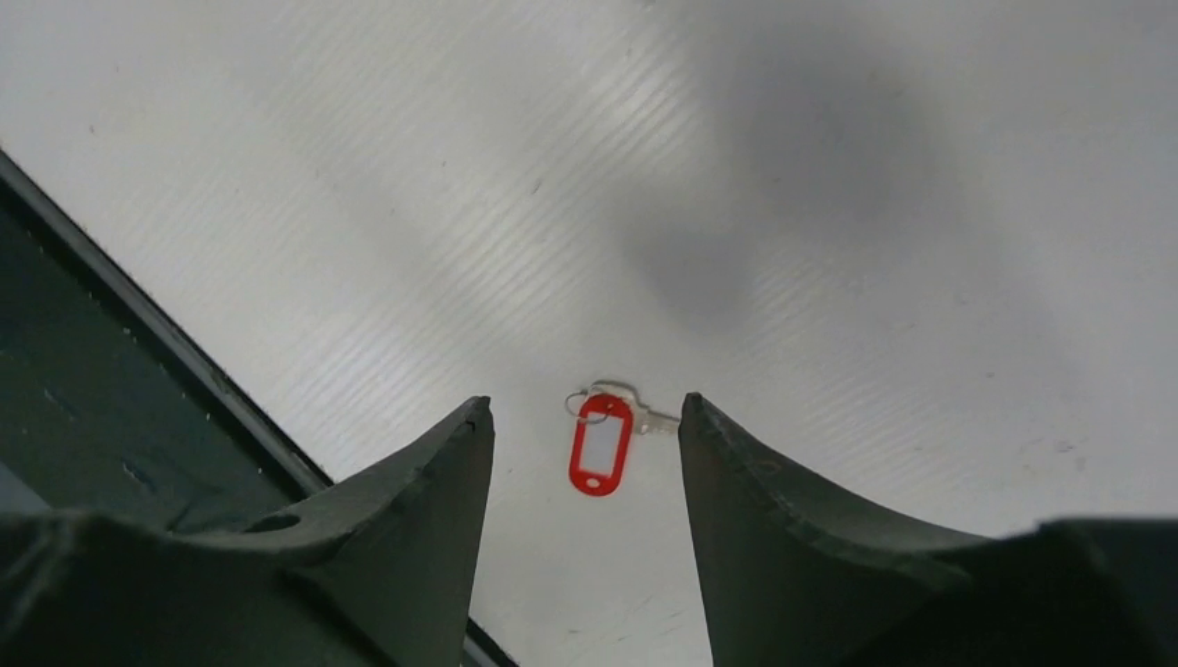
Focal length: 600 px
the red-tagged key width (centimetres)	2.2
